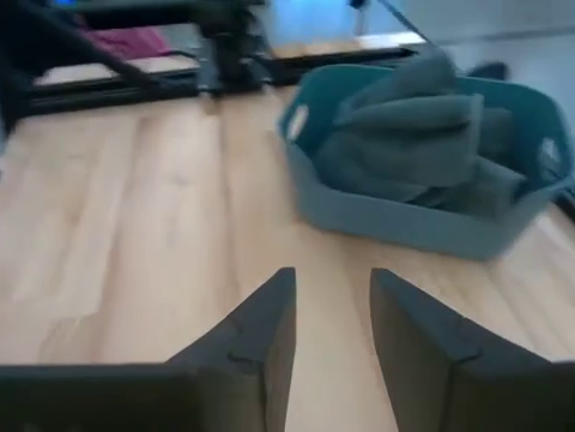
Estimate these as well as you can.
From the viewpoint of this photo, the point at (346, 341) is 35 centimetres away.
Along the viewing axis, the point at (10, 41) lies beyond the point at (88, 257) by 19 centimetres.
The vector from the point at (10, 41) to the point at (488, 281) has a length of 77 centimetres.
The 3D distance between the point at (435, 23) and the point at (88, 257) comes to 338 centimetres.
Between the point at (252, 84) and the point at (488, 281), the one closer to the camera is the point at (488, 281).
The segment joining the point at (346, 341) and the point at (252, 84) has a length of 49 centimetres.
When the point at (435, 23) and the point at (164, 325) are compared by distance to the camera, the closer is the point at (164, 325).
